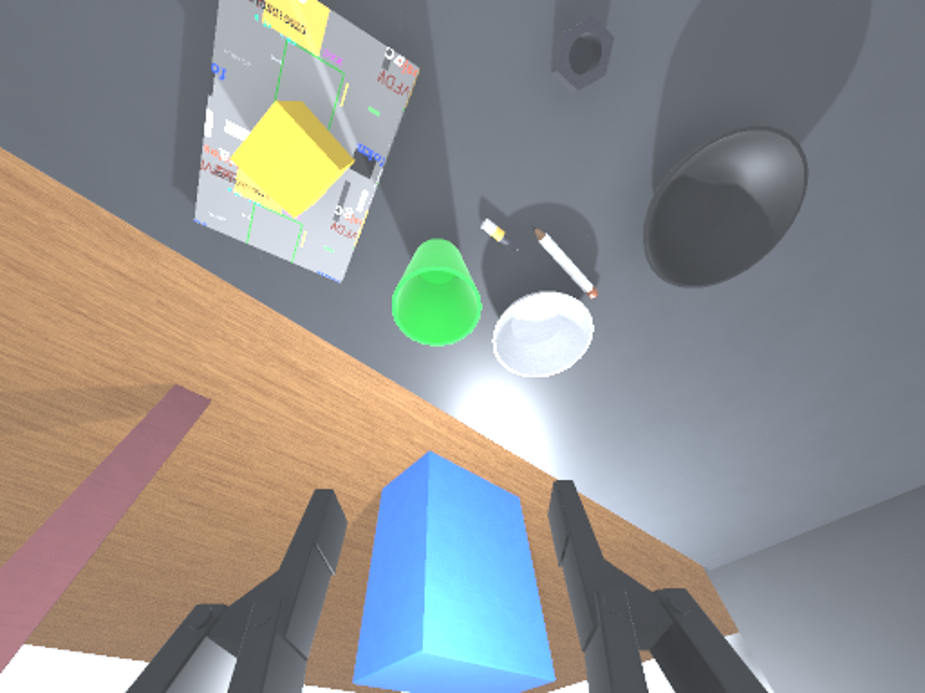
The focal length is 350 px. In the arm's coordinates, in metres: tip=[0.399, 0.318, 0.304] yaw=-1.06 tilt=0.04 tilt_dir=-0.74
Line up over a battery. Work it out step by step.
Battery: at (499, 235)
Spot straight below the gripper: (442, 258)
Error right in the picture ≈ 0.057 m
Error up in the picture ≈ -0.001 m
Picture right, in the arm's axes = (cos(yaw), sin(yaw)) = (cos(-1.06), sin(-1.06)) = (0.489, -0.872)
Picture up, in the arm's axes = (-sin(yaw), cos(yaw)) = (0.872, 0.489)
Move = error right · picture right + error up · picture up = 0.057 · (0.489, -0.872) + (-0.001) · (0.872, 0.489) = (0.027, -0.050) m
Target = tip + move = (0.399, 0.318) + (0.027, -0.050) = (0.426, 0.268) m
Distance to move = √(0.027² + (-0.050)²) = 0.057 m
Already lined up (within 0.02 m)? 0.057 ≥ 0.02, so no
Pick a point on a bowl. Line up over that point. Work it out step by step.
Bowl: at (542, 334)
Spot straight below the gripper: (442, 258)
Error right in the picture ≈ 0.112 m
Error up in the picture ≈ -0.127 m
Picture right, in the arm's axes = (cos(yaw), sin(yaw)) = (cos(-1.06), sin(-1.06)) = (0.489, -0.872)
Picture up, in the arm's axes = (-sin(yaw), cos(yaw)) = (0.872, 0.489)
Move = error right · picture right + error up · picture up = 0.112 · (0.489, -0.872) + (-0.127) · (0.872, 0.489) = (-0.056, -0.160) m
Target = tip + move = (0.399, 0.318) + (-0.056, -0.160) = (0.343, 0.158) m
Distance to move = √((-0.056)² + (-0.160)²) = 0.170 m
Already lined up (within 0.02 m)? 0.170 ≥ 0.02, so no
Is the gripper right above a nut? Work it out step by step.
Nut: at (598, 55)
Spot straight below the gripper: (442, 258)
Error right in the picture ≈ 0.131 m
Error up in the picture ≈ 0.134 m
Picture right, in the arm's axes = (cos(yaw), sin(yaw)) = (cos(-1.06), sin(-1.06)) = (0.489, -0.872)
Picture up, in the arm's axes = (-sin(yaw), cos(yaw)) = (0.872, 0.489)
Move = error right · picture right + error up · picture up = 0.131 · (0.489, -0.872) + 0.134 · (0.872, 0.489) = (0.181, -0.049) m
Target = tip + move = (0.399, 0.318) + (0.181, -0.049) = (0.580, 0.269) m
Distance to move = √(0.181² + (-0.049)²) = 0.188 m
Lined up (within 0.02 m)? 0.188 ≥ 0.02, so no
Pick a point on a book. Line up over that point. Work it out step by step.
Book: at (333, 89)
Spot straight below the gripper: (442, 258)
Error right in the picture ≈ -0.076 m
Error up in the picture ≈ 0.123 m
Picture right, in the arm's axes = (cos(yaw), sin(yaw)) = (cos(-1.06), sin(-1.06)) = (0.489, -0.872)
Picture up, in the arm's axes = (-sin(yaw), cos(yaw)) = (0.872, 0.489)
Move = error right · picture right + error up · picture up = -0.076 · (0.489, -0.872) + 0.123 · (0.872, 0.489) = (0.070, 0.126) m
Target = tip + move = (0.399, 0.318) + (0.070, 0.126) = (0.469, 0.444) m
Distance to move = √(0.070² + 0.126²) = 0.144 m
Already lined up (within 0.02 m)? 0.144 ≥ 0.02, so no
